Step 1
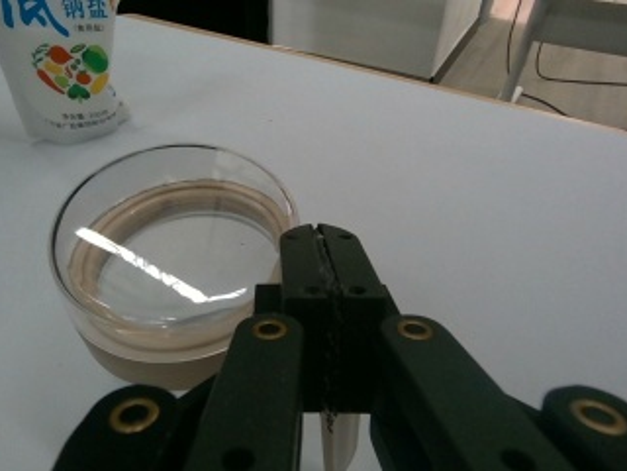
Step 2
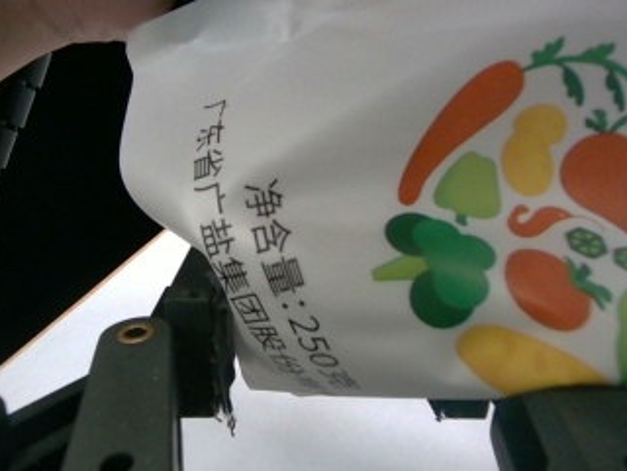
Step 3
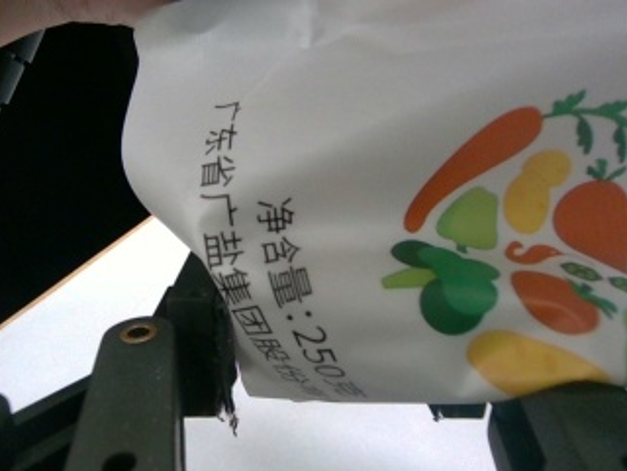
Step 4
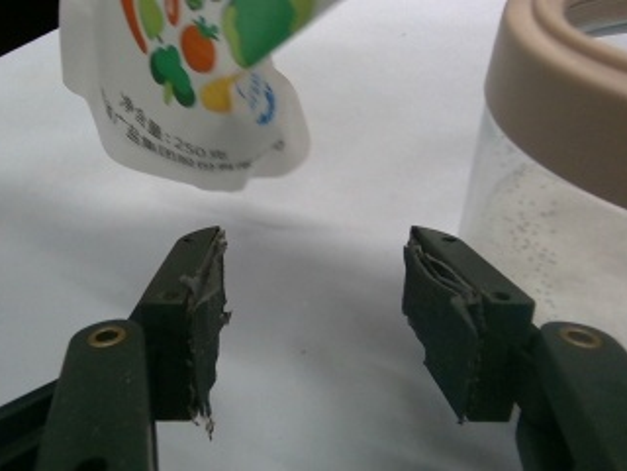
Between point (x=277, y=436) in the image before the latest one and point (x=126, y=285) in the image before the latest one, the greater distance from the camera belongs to point (x=126, y=285) in the image before the latest one.
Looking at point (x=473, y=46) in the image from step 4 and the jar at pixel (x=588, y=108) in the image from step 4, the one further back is point (x=473, y=46) in the image from step 4.
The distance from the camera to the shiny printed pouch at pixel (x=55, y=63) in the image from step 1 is 299 mm.
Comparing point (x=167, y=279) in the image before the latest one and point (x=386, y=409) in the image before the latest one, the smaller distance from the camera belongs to point (x=386, y=409) in the image before the latest one.
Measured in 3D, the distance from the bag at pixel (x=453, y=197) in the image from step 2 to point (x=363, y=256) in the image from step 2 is 15 mm.
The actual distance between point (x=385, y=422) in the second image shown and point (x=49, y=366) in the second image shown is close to 272 mm.
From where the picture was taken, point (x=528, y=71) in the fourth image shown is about 69 mm away.
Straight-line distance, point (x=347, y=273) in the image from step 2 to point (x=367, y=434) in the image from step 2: 160 mm.
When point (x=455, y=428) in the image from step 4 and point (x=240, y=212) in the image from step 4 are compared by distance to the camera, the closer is point (x=455, y=428) in the image from step 4.
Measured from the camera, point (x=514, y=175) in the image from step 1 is 326 mm away.
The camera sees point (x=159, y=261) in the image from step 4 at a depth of 172 mm.
